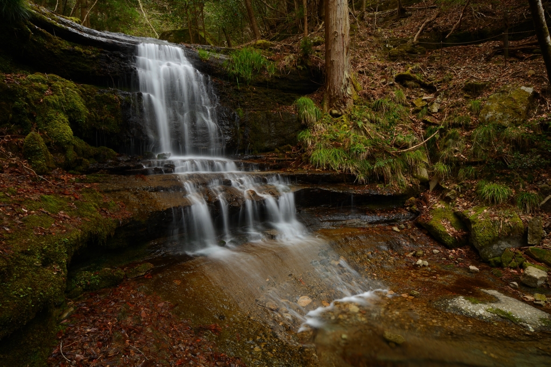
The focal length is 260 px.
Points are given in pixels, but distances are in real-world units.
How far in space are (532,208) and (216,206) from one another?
20.3 feet

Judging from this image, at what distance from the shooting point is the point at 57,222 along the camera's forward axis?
3373 millimetres

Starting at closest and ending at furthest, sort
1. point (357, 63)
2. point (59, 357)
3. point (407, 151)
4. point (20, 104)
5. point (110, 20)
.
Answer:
1. point (59, 357)
2. point (20, 104)
3. point (407, 151)
4. point (357, 63)
5. point (110, 20)

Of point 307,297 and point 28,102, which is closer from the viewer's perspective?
point 307,297

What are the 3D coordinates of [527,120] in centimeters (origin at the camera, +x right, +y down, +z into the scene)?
(594, -148, 623)

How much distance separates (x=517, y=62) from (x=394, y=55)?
13.2 ft

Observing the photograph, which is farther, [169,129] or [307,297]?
[169,129]

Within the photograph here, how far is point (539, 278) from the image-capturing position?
4051 millimetres

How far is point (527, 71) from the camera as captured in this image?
7633 millimetres

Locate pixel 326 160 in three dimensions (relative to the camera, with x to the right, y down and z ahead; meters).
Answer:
(1.37, -0.61, 7.10)

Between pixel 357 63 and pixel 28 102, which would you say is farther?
pixel 357 63

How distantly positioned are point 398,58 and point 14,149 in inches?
479

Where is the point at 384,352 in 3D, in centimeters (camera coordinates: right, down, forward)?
(119, 184, 288)

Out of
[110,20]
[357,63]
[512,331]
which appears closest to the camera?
[512,331]

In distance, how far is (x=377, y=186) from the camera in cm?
684

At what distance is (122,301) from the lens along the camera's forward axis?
312 centimetres

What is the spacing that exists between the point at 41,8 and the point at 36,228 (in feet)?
21.3

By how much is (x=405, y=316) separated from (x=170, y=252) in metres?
3.75

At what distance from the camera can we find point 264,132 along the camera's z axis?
27.7ft

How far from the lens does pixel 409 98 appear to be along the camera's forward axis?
356 inches

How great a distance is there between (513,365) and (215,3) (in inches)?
633

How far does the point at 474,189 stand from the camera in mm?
5977

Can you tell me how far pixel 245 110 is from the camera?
8.56m
